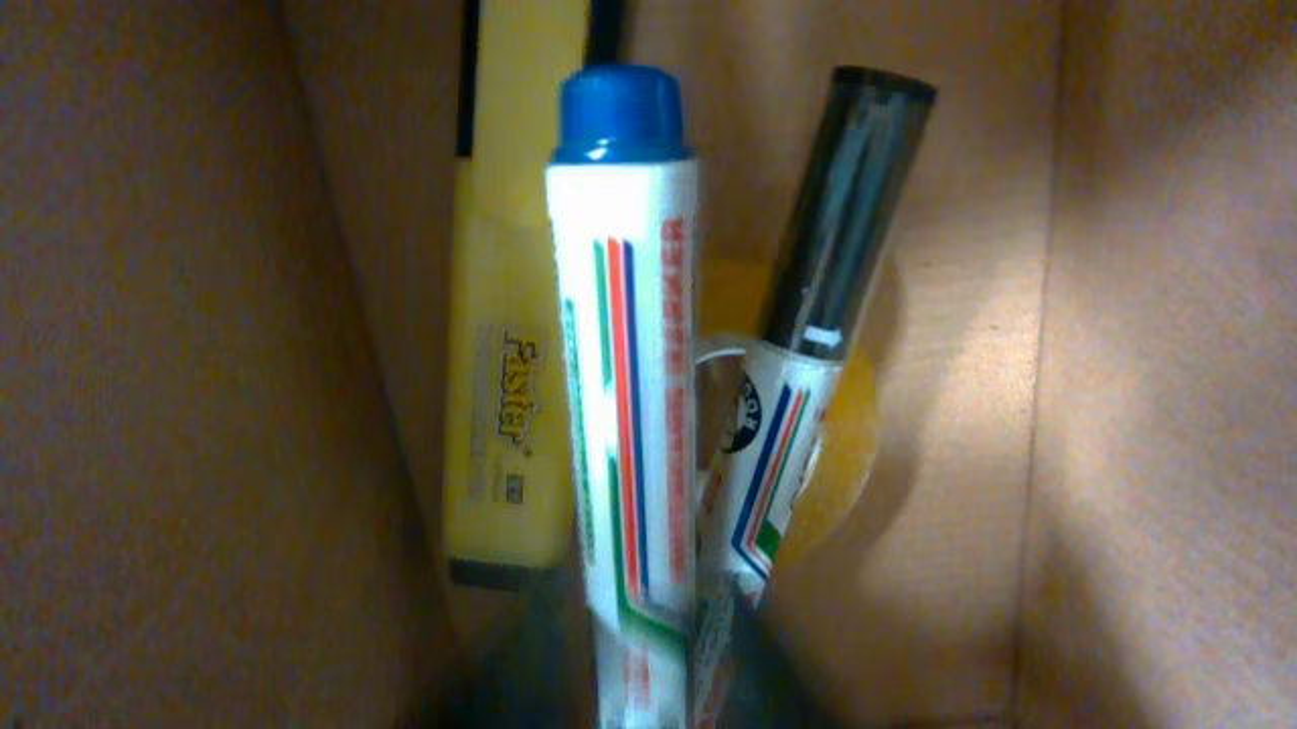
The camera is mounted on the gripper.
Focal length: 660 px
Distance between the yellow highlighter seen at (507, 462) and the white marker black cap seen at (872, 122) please About 8.6 centimetres.
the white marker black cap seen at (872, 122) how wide About 1.1 centimetres.
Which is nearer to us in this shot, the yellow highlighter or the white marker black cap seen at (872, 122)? The white marker black cap.
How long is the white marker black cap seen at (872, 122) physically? About 3.3 centimetres.
